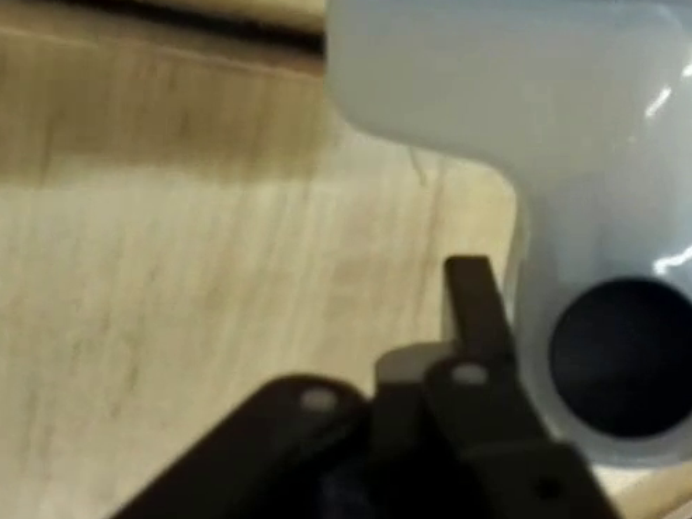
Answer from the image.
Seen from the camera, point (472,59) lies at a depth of 15cm.
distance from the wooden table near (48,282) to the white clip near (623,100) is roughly 12cm
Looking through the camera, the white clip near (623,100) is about 14cm away.
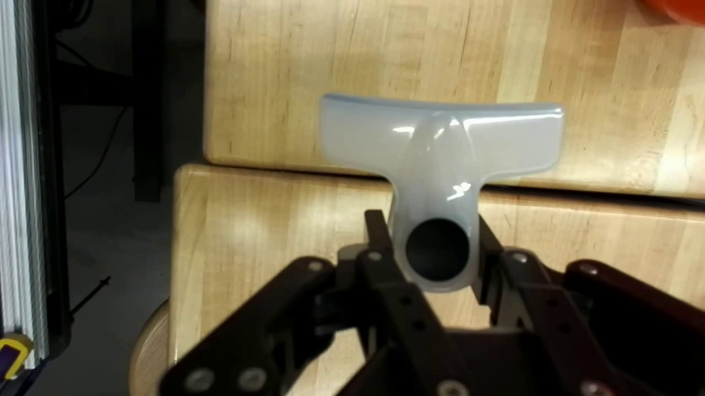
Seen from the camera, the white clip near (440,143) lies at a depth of 15cm.
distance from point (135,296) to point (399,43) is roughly 115cm
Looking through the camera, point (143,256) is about 110cm away.
